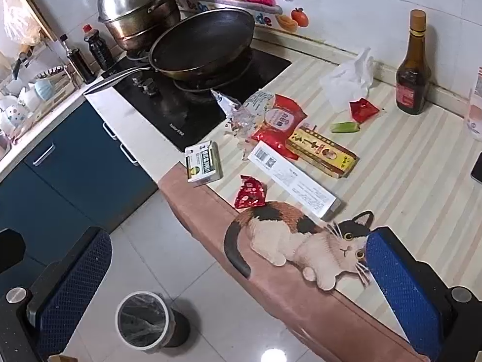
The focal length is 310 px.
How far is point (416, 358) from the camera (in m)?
0.305
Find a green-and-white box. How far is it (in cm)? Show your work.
Location: (204, 162)
Endpoints: (185, 166), (220, 160)
Apparent size = sqrt((220 - 185)^2 + (166 - 160)^2) = 36 px
Physical size ≈ 8.1 cm
Depth = focal length * physical size / apparent size = 310 * 8.1 / 36 = 69.8 cm
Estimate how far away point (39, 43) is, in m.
1.029
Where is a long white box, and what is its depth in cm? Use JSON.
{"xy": [293, 180], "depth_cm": 54.3}
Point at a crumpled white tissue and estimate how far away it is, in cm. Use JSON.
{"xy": [349, 80], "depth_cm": 67.7}
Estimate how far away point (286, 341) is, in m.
1.001
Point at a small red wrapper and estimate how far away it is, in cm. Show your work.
Location: (250, 192)
Endpoints: (248, 208), (255, 178)
Apparent size = sqrt((255 - 248)^2 + (208 - 178)^2) = 31 px
Physical size ≈ 6.0 cm
Depth = focal length * physical size / apparent size = 310 * 6.0 / 31 = 60.0 cm
